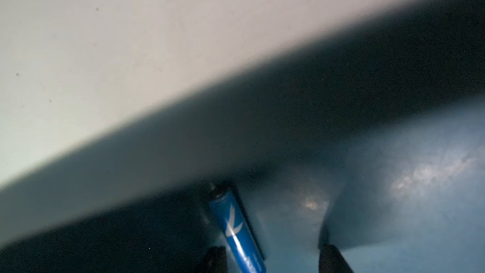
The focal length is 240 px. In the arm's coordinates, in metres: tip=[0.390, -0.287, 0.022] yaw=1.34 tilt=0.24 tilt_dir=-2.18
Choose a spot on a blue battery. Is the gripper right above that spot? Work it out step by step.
Blue battery: pixel (222, 200)
Where the gripper would land: (280, 236)
Gap right in the picture ≈ -0.023 m
Gap up in the picture ≈ 0.018 m
Picture right, in the arm's axes = (cos(yaw), sin(yaw)) = (cos(1.34), sin(1.34)) = (0.229, 0.973)
Picture up, in the arm's axes = (-sin(yaw), cos(yaw)) = (-0.973, 0.229)
Move = gap right · picture right + gap up · picture up = -0.023 · (0.229, 0.973) + 0.018 · (-0.973, 0.229) = (-0.023, -0.018) m
New position = tip + move = (0.390, -0.287) + (-0.023, -0.018) = (0.367, -0.305) m
Length of the move = √((-0.023)² + (-0.018)²) = 0.029 m
Lined up (within 0.02 m)? 0.029 ≥ 0.02, so no
